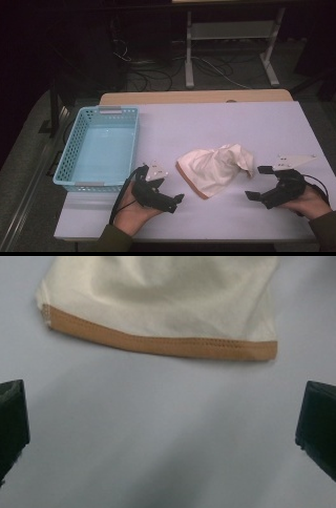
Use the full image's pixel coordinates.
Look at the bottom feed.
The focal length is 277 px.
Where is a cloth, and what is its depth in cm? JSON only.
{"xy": [167, 277], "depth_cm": 16.6}
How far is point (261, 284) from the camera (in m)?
0.162
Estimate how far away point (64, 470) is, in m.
0.136
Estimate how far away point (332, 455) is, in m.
0.068
